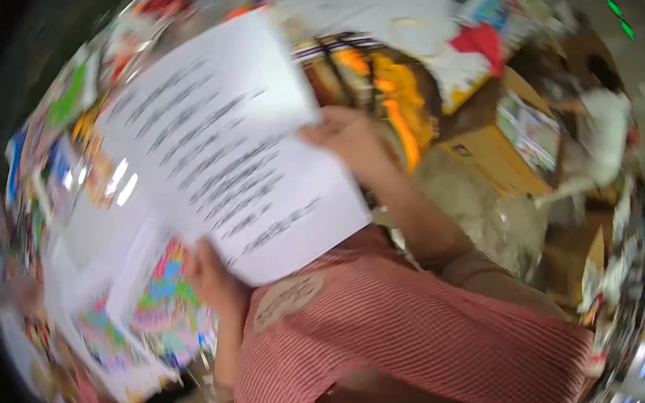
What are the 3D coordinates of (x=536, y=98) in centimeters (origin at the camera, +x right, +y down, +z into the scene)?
(154.0, -78.6, 112.5)

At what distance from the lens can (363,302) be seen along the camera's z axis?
8.24 inches

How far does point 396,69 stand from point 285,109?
0.453m

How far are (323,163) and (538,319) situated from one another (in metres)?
0.263

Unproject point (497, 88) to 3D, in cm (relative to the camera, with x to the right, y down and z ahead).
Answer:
(98.8, -67.3, 101.3)

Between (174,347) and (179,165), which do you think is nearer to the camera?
(179,165)

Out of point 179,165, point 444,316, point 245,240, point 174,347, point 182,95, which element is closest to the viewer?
point 444,316

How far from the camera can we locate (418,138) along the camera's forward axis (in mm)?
622

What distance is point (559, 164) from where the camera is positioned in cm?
104.6

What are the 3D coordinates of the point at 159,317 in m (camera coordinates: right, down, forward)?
(-0.516, 0.349, 0.557)

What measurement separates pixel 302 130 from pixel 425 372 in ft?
0.847

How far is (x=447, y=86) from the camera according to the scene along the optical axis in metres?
0.630

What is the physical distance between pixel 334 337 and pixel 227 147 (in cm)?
21.4

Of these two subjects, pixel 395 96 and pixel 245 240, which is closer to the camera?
pixel 245 240

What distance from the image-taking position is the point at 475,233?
1.529m

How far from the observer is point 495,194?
1446mm

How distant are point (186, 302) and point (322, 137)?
23.61 inches

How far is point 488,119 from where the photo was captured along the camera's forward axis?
1086mm

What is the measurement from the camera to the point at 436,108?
0.617 metres

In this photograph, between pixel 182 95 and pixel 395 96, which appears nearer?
pixel 182 95

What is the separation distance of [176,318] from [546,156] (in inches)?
80.23

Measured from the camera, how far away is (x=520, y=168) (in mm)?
1211

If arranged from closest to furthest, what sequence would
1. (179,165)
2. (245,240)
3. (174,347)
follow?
1. (179,165)
2. (245,240)
3. (174,347)
